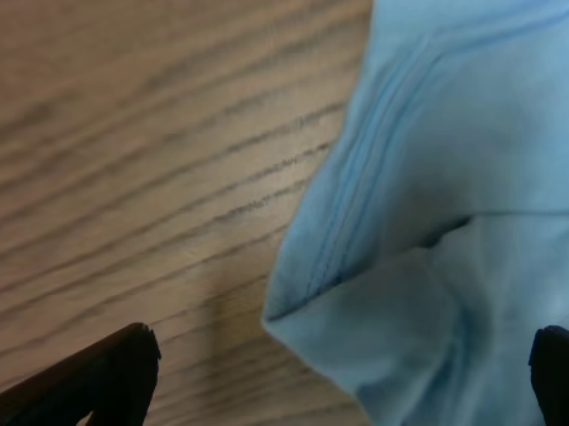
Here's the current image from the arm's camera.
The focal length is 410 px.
[request] If the hand keeps moving straight where it points, how far until the fingertips are level with the fabric seen at (525,204) (cm)?
[reply] 4.5 cm forward.
[request] Where is the fabric seen at (525,204) left-right relative to the gripper fingers, and how far (cm)?
[reply] Roughly 5.7 cm right for the fabric seen at (525,204).
[request] Tell me whether the fabric seen at (525,204) is above or below the gripper axis in the wrist view, and how far. In cm, please.
[reply] 1.5 cm up relative to the gripper axis.
